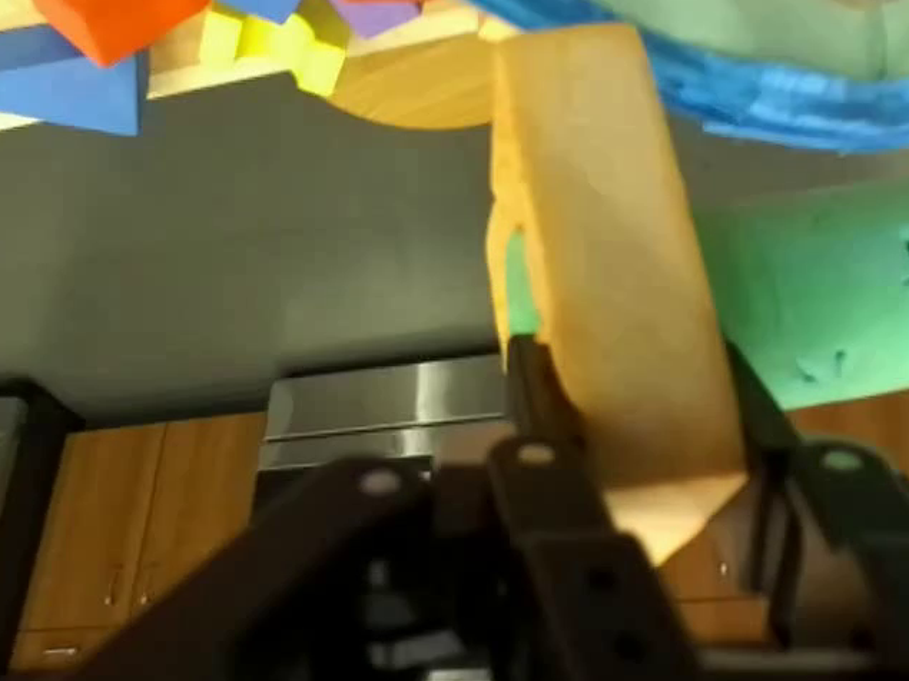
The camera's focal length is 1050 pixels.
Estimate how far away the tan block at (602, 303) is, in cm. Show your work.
Actual span ≈ 8.7 cm
Edge pixels: (535, 37), (667, 558)
Apparent span = √((667 − 535)² + (558 − 37)²) = 537 px
Depth = focal length × actual span ÷ apparent span = 1050 × 8.7 ÷ 537 = 17.0 cm
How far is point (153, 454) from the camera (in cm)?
283.8
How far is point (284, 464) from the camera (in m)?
2.632
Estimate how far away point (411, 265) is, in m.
2.369
